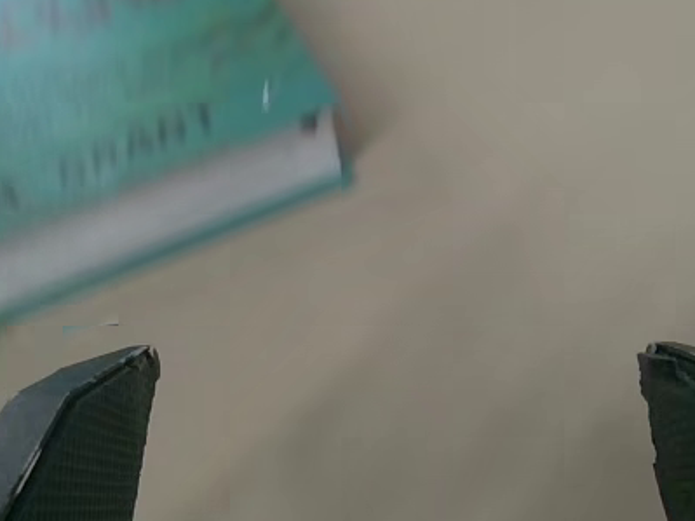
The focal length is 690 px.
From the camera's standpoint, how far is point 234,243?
0.706 feet

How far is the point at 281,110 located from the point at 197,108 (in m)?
0.03

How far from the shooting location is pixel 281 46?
22.2 centimetres

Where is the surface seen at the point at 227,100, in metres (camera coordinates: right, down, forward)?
(-0.037, -0.048, 0.211)

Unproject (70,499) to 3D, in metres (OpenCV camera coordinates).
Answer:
(-0.028, 0.024, 0.068)

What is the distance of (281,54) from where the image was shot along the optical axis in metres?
0.22

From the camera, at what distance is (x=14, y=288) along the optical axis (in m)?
0.20

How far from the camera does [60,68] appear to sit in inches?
9.22

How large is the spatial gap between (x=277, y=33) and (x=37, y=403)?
0.18 meters

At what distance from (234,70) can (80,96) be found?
0.05 m

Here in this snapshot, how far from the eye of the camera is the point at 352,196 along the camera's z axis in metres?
0.22

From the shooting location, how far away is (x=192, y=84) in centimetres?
21.8

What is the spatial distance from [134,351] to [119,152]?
0.12 meters

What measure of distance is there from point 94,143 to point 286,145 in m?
0.06

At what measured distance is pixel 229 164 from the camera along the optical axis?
0.20m

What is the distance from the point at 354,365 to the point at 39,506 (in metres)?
0.11

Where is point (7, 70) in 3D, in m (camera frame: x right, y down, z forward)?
(-0.117, -0.066, 0.238)

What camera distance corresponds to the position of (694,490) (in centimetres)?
8.4
